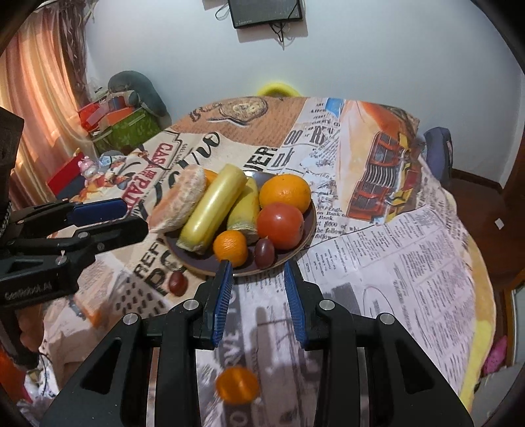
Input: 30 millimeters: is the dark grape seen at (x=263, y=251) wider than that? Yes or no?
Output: no
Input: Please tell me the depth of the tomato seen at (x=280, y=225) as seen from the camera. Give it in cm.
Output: 19.1 centimeters
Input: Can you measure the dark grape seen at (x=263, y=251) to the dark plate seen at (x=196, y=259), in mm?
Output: 79 millimeters
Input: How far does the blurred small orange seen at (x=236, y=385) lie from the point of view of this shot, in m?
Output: 0.115 meters
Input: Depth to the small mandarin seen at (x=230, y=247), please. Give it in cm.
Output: 18.9 centimeters
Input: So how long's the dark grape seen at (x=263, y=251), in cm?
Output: 2.8 centimeters
